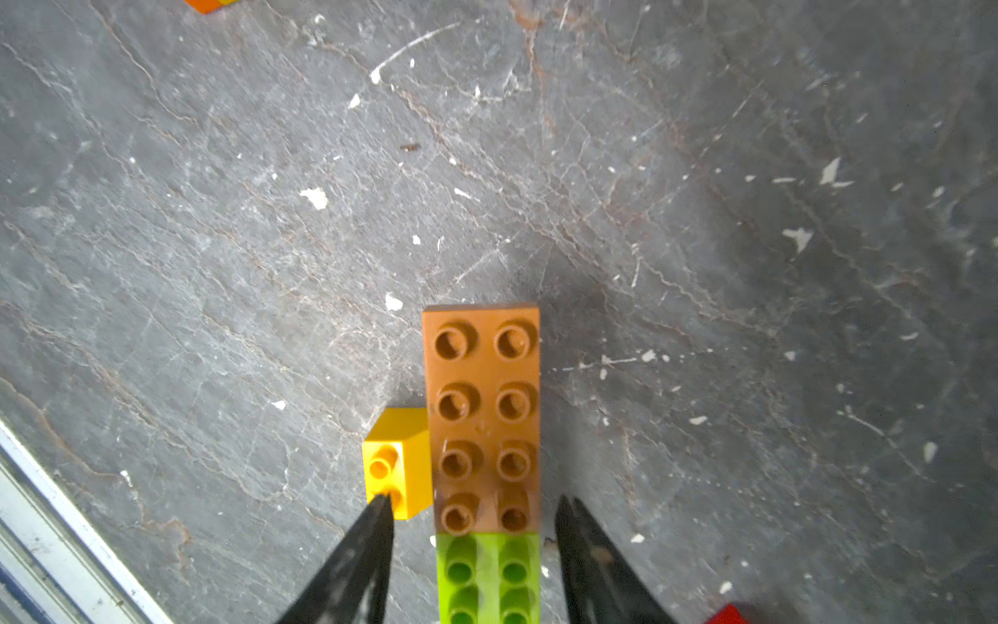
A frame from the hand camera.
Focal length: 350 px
gripper lateral delta to the yellow brick located at x=396, y=445:
Left by 33 mm
pre-approach TCP alignment for the joined orange oblong studded plate located at x=480, y=343:
Left by 1 mm and up by 40 mm
remaining stroke from the jaw tips to the joined orange oblong studded plate located at x=480, y=343:
17 mm
forward reach from fingertips to the yellow brick located at x=396, y=445:
35 mm
